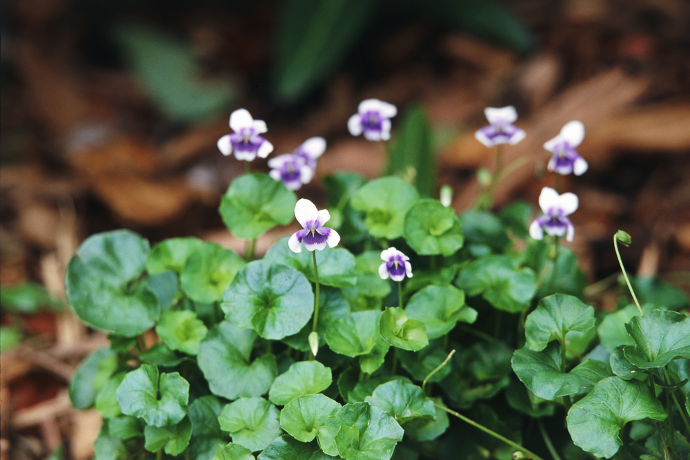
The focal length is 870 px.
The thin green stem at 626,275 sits 264mm from the camera.
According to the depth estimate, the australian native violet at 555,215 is 281mm from the camera.
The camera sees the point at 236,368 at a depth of 275mm.
